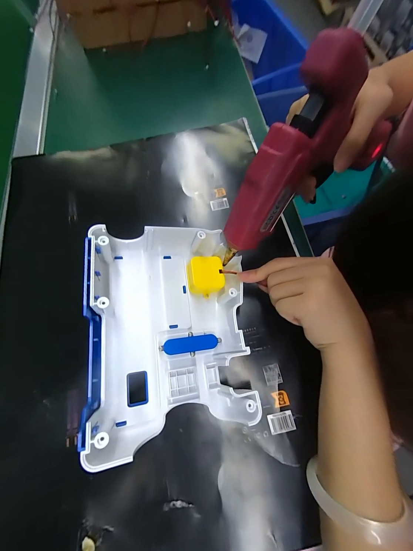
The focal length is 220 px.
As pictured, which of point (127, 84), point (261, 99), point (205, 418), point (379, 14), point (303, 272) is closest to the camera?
point (303, 272)

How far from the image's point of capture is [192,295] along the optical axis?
0.234 m

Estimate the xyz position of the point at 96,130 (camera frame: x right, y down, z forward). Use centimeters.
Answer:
(-28.1, -36.8, 55.0)

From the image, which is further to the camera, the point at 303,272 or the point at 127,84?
the point at 127,84

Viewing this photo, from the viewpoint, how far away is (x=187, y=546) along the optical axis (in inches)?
6.93

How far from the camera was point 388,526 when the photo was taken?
0.428 ft

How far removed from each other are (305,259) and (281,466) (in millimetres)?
186

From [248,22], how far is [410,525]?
3.840 feet

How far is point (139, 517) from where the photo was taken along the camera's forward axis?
0.183 metres

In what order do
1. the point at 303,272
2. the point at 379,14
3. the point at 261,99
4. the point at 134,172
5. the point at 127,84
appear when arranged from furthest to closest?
1. the point at 379,14
2. the point at 261,99
3. the point at 127,84
4. the point at 134,172
5. the point at 303,272

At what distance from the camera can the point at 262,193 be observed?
0.166m

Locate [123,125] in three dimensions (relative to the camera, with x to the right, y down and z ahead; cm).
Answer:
(-21.6, -38.7, 55.9)

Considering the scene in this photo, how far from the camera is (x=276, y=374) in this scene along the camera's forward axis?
217 millimetres

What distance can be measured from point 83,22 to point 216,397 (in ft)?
2.090

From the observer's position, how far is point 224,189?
0.973ft

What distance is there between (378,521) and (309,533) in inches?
3.13

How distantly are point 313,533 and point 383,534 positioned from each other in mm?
78

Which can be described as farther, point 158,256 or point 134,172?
point 134,172

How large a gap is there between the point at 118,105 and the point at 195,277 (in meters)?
0.534

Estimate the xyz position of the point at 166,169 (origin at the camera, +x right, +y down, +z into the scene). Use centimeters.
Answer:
(-5.7, -15.3, 31.1)

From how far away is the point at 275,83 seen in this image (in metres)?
0.605

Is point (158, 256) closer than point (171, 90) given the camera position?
Yes

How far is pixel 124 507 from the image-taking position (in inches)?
7.35
